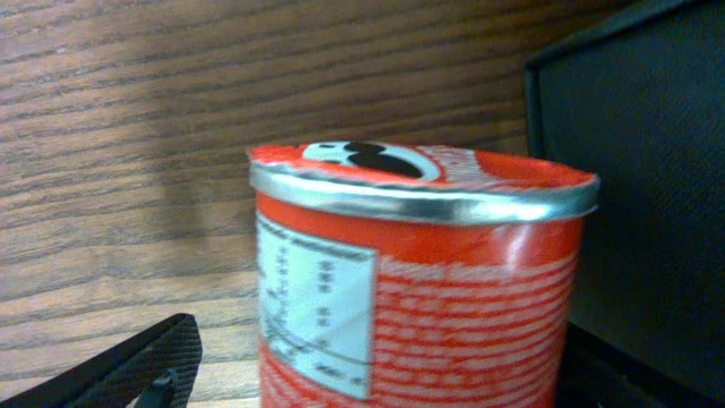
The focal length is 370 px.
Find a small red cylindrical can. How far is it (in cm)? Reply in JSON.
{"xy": [421, 236], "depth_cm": 5.4}
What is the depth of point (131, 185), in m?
0.115
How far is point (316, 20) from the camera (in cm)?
10.6
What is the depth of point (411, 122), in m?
0.112
